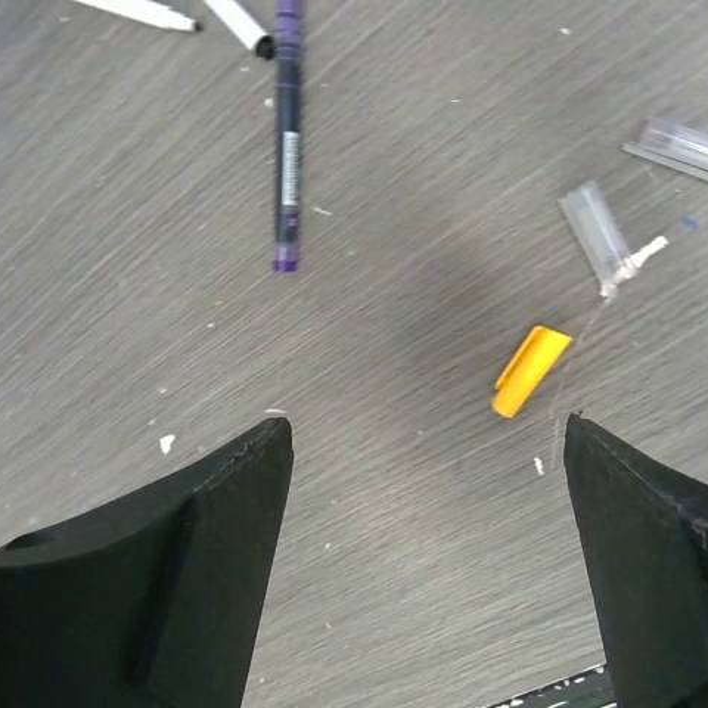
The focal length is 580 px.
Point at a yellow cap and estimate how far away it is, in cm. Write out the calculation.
Location: (543, 347)
Edge pixels: (495, 409), (556, 330)
Size in pixels = sqrt((556 - 495)^2 + (409 - 330)^2) = 100 px
Actual size ≈ 4.0 cm
Distance from the camera = focal length * actual size / size in pixels = 580 * 4.0 / 100 = 23.2 cm
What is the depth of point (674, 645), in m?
0.083
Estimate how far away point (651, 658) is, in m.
0.092
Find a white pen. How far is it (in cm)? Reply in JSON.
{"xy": [257, 40], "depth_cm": 23.4}
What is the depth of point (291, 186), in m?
0.244
